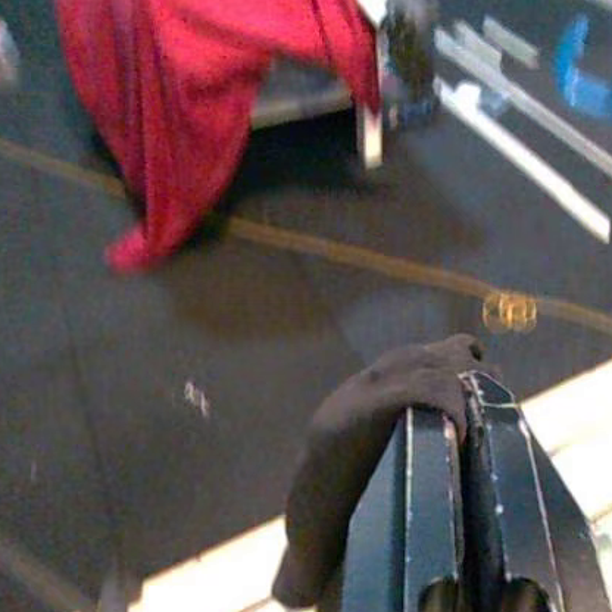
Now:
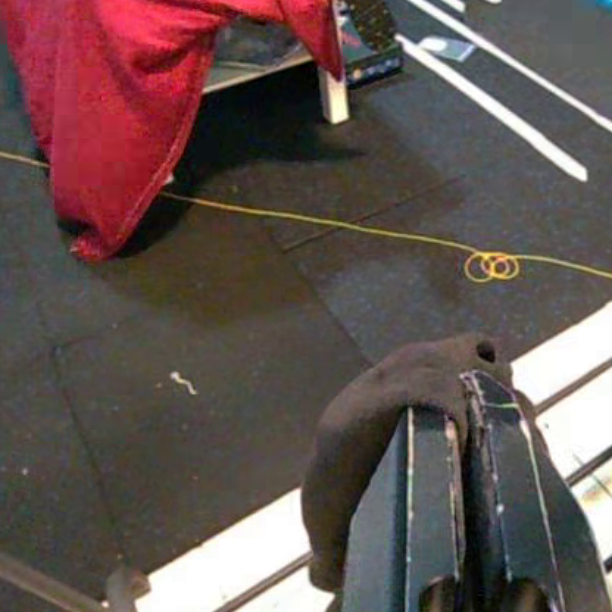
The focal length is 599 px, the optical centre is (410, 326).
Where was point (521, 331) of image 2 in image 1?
[533, 373]
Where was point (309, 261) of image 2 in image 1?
[331, 287]
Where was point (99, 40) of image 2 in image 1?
[155, 66]
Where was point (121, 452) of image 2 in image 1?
[129, 456]
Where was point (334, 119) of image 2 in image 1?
[367, 154]
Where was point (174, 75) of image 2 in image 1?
[221, 103]
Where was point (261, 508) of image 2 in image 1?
[259, 524]
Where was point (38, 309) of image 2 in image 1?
[65, 311]
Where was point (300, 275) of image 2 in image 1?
[321, 301]
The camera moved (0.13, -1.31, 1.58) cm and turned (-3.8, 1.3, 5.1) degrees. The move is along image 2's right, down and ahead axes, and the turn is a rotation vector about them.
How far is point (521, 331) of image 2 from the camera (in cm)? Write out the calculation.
In image 1: (533, 373)
Lens distortion: small
Without the rotation = (533, 373) rotated by (3.8, -1.3, -5.1) degrees = (521, 323)
Disparity in y = 323 - 331 = -8 px, too small to triangulate
Depth ≈ 108.0 cm
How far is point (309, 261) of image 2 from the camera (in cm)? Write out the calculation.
In image 1: (331, 287)
Lens distortion: small
Without the rotation = (331, 287) rotated by (3.8, -1.3, -5.1) degrees = (312, 255)
Disparity in y = 255 - 261 = -6 px, too small to triangulate
Depth ≈ 116.8 cm
